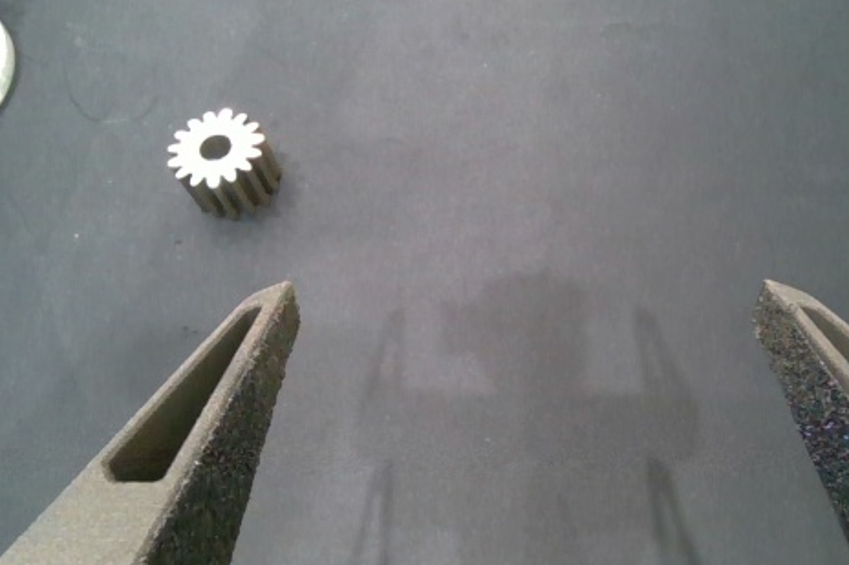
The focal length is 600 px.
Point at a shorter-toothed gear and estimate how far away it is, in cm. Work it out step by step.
Location: (225, 165)
Edge pixels: (199, 120), (250, 209)
Apparent size = √((250 - 199)² + (209 - 120)²) = 103 px
Real size ≈ 4.4 cm
Depth = focal length · real size / apparent size = 600 · 4.4 / 103 = 25.6 cm
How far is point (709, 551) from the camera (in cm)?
21.1
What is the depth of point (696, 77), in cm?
29.7
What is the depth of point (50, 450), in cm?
23.3
